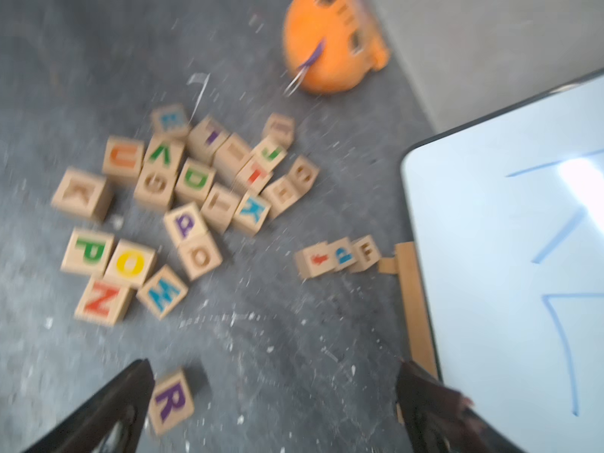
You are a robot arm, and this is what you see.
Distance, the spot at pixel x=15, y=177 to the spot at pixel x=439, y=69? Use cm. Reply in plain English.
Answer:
My estimate is 59.5 cm.
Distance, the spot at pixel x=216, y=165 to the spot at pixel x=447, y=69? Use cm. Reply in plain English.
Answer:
My estimate is 42.9 cm.
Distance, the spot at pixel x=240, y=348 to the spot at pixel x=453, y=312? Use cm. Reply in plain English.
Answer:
My estimate is 21.9 cm.
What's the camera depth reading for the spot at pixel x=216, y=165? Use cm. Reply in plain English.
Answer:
I'd say 27.2 cm.
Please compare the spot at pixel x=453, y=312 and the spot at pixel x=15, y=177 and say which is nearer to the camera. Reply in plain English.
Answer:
The spot at pixel x=15, y=177 is closer.
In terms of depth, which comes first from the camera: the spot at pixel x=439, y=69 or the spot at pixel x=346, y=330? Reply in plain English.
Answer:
The spot at pixel x=346, y=330, by the look of it.
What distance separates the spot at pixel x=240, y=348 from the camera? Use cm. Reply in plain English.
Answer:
The camera is 24.6 cm from the spot at pixel x=240, y=348.
